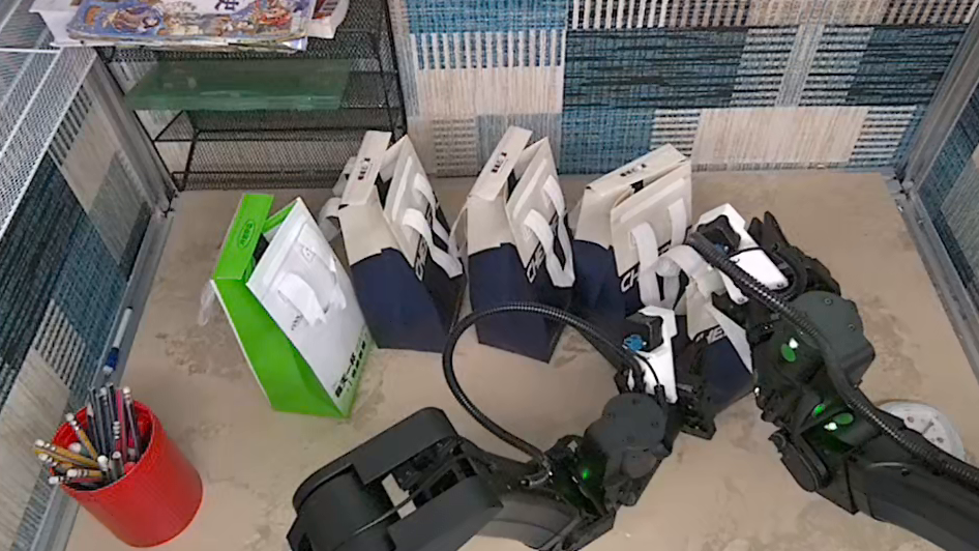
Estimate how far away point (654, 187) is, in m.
0.843
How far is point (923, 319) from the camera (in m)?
1.075
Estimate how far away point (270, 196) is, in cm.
83.9
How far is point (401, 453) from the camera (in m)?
0.558
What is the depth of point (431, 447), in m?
0.565
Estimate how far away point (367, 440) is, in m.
0.559
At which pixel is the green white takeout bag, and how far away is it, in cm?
(287, 299), 80.8 cm
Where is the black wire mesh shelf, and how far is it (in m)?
(211, 117), 1.159 m
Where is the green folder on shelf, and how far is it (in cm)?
(208, 84), 100.0 cm
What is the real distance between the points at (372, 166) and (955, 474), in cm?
61.3
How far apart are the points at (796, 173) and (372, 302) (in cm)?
74.0
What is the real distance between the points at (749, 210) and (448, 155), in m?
0.472
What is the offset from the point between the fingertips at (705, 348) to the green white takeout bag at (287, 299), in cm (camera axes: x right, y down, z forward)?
-44.6, -5.7, -6.1
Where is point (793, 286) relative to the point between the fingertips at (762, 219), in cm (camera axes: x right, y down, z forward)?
0.2, 6.5, -8.2
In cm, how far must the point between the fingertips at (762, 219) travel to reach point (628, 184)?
14.1
